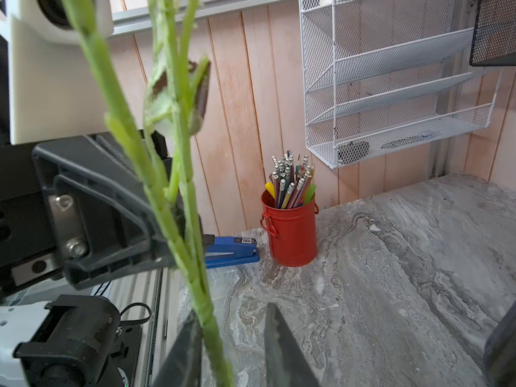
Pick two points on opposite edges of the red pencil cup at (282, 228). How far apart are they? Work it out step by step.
Actual span ≈ 9.3 cm
Opposite edges: (263, 228), (315, 229)
Span in the image = √((315 - 263)² + (229 - 228)²) = 52 px
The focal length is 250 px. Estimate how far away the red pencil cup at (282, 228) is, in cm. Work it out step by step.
Distance from the camera = focal length · actual span / span in the image = 250 · 9.3 / 52 = 44.7 cm
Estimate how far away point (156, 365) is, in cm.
35.5
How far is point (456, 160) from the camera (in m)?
0.627
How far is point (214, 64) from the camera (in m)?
0.506
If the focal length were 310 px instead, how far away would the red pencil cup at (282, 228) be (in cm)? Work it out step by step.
Distance from the camera = focal length · actual span / span in the image = 310 · 9.3 / 52 = 55.4 cm
